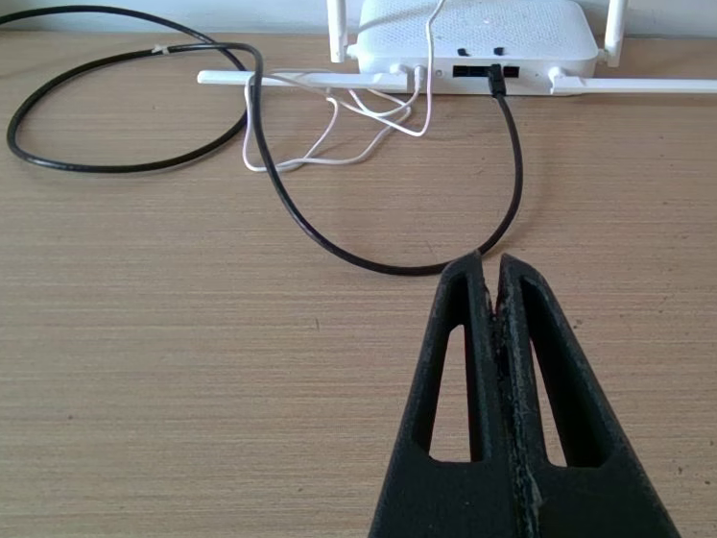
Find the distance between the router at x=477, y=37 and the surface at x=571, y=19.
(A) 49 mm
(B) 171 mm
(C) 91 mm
C
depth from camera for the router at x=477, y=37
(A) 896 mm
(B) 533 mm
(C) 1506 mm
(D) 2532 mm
B
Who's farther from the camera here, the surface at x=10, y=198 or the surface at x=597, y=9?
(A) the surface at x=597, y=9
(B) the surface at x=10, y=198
A
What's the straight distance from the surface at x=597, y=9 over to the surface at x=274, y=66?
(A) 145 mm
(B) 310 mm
B
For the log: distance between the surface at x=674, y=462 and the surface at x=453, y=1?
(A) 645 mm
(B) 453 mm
B
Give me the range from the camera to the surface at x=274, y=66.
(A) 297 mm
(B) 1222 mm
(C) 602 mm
C
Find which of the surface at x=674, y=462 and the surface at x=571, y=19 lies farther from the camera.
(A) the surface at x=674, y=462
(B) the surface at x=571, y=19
B
